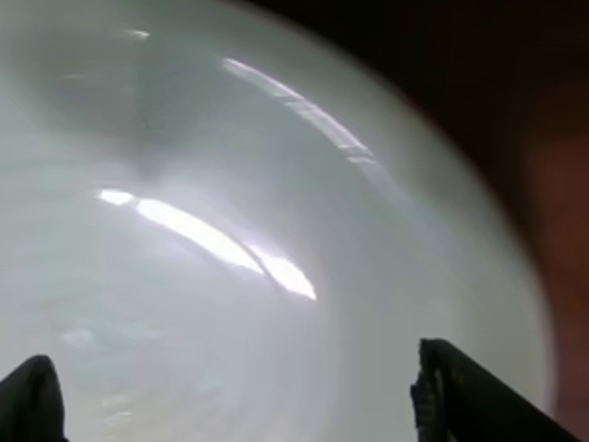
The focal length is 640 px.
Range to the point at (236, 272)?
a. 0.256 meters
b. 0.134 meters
b
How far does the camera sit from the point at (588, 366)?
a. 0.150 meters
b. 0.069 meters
a
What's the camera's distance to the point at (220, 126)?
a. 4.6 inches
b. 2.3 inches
a
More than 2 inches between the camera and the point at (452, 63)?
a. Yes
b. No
a
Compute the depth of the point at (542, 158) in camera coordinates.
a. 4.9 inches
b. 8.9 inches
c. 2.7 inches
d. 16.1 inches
a
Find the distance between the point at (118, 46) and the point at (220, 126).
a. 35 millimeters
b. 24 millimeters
b
